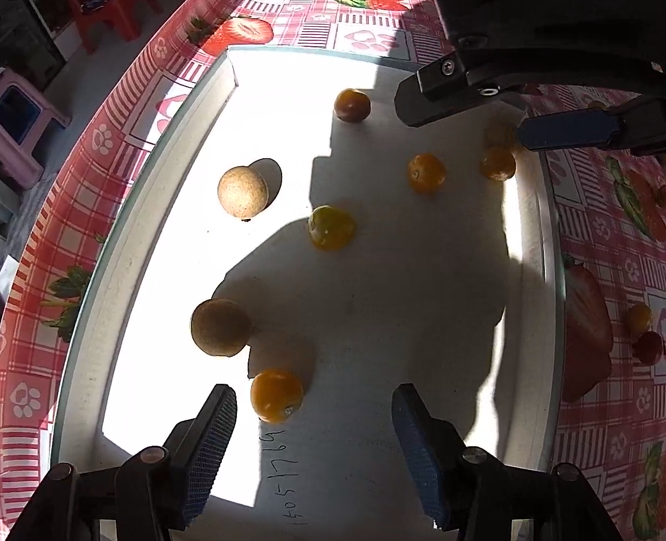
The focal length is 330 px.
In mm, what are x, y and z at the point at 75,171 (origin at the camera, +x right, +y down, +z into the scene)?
(-136, -58, 133)

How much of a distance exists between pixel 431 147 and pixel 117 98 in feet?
0.650

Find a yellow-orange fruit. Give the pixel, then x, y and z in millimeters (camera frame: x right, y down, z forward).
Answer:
(277,395), at (-22, 48, 121)

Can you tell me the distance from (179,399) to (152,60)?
0.738ft

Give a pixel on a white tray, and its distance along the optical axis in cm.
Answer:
(133, 238), 14.5 cm

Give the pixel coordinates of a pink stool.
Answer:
[14, 120]

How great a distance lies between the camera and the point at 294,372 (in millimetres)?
140

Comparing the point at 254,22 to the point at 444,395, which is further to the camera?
the point at 254,22

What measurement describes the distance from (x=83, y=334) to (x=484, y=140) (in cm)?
25.1

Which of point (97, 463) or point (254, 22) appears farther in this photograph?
point (254, 22)

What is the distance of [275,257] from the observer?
0.160 m

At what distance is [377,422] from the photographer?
13.3 cm

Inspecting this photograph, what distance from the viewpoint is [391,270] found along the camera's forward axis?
0.160 meters

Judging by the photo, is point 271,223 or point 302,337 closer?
point 302,337

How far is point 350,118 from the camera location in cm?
18.9

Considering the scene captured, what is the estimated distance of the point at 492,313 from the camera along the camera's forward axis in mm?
155

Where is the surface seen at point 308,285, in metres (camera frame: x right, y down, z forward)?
(-0.012, 0.007, 0.155)

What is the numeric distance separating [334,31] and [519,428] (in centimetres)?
33.4

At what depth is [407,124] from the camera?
0.112m

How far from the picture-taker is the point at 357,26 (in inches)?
10.19
